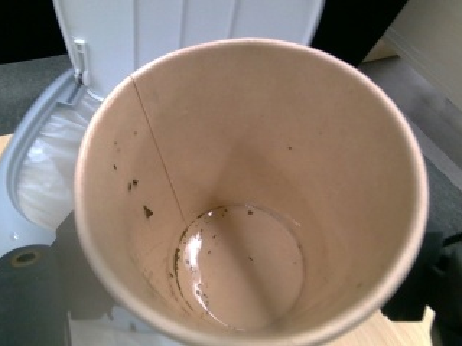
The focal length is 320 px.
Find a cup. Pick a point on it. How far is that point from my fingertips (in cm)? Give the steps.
Where the fingertips would meet: pixel (229, 190), depth ≈ 11.2 cm
Cup: pixel (275, 144), depth ≈ 11.9 cm
Ahead = object depth - fingertip depth = 11.9 - 11.2 = 0.7 cm
Right of the fingertips ≈ 1.8 cm
Down from the fingertips ≈ -1.7 cm
Distance = √(ahead² + right² + down²) = √(0.7² + 1.8² + (-1.7)²) = 2.6 cm
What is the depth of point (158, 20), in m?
0.212
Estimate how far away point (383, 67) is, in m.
1.832
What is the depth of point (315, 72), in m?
0.086
